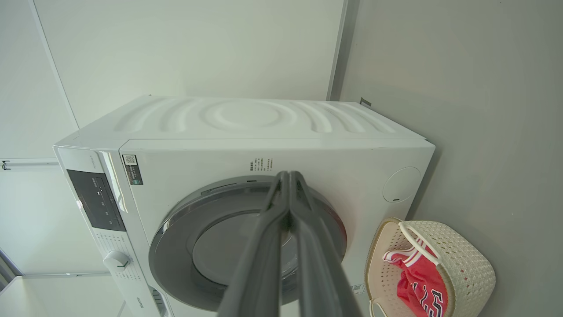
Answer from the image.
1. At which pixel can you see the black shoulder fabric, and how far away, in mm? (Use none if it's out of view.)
none
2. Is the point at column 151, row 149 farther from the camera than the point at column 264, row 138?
No
